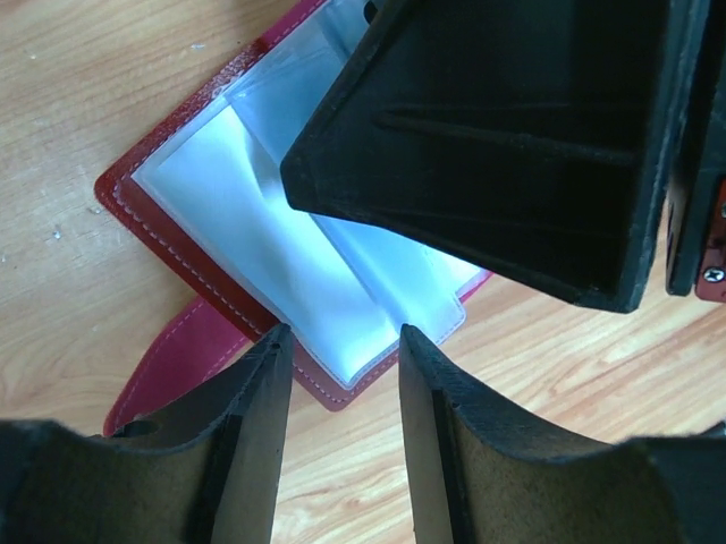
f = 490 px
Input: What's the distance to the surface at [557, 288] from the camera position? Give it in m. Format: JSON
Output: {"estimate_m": 0.081}
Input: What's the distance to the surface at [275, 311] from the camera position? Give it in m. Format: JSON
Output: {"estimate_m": 0.143}
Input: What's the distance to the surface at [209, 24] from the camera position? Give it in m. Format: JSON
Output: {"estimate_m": 0.122}
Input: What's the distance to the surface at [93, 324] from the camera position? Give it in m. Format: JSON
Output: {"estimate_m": 0.135}
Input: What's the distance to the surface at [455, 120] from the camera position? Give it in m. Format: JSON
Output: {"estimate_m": 0.086}
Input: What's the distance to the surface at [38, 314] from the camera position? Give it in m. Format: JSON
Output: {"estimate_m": 0.130}
